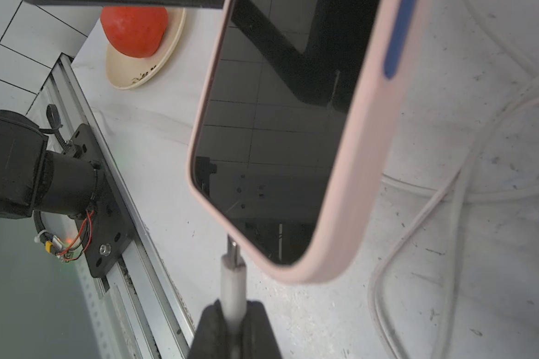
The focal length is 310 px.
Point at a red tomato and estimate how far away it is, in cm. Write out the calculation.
Pixel: (133, 26)
Opposite edges: (104, 31), (163, 32)
Span in the image = sqrt((163 - 104)**2 + (32 - 31)**2) = 59 px
Actual span ~ 6.7 cm
Depth = focal length * actual span / span in the image = 310 * 6.7 / 59 = 35.2 cm
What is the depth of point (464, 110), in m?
0.187
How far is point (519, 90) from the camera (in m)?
0.173
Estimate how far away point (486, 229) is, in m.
0.166
